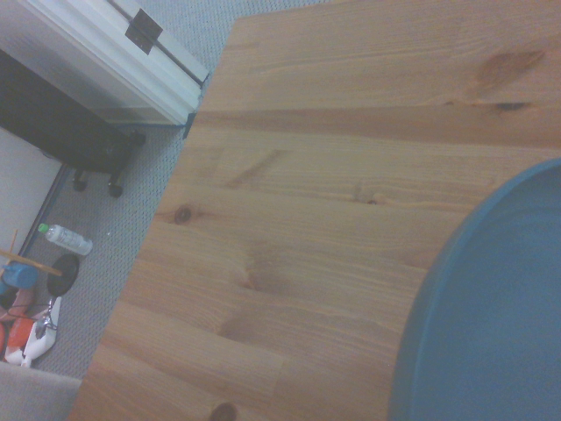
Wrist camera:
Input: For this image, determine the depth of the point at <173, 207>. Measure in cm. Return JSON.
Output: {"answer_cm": 59.0}
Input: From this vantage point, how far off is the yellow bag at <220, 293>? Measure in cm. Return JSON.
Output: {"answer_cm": null}
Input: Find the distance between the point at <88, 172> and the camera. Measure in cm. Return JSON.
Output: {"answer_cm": 233.2}
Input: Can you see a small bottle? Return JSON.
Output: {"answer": true}
